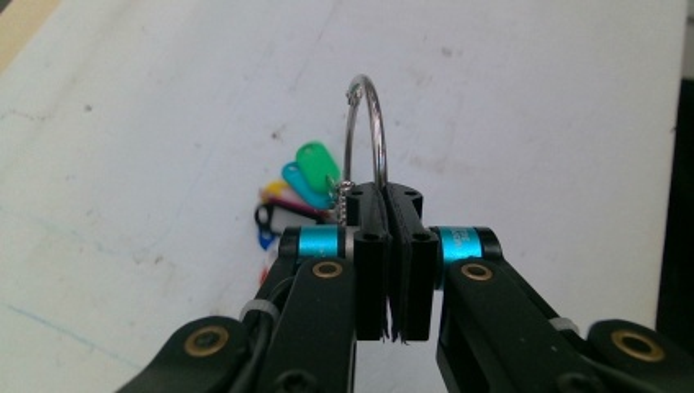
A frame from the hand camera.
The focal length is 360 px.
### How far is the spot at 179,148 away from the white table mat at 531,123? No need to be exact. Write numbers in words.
Ten inches

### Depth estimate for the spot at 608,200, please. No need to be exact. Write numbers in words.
Nine inches

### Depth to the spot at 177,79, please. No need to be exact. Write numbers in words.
Eleven inches

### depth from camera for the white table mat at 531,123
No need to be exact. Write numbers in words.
Ten inches

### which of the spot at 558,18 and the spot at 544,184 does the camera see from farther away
The spot at 558,18

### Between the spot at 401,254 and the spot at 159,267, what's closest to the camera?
The spot at 401,254

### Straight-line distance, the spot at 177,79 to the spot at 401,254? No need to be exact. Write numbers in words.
Eleven inches

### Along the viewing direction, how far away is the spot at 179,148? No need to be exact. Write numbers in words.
Ten inches

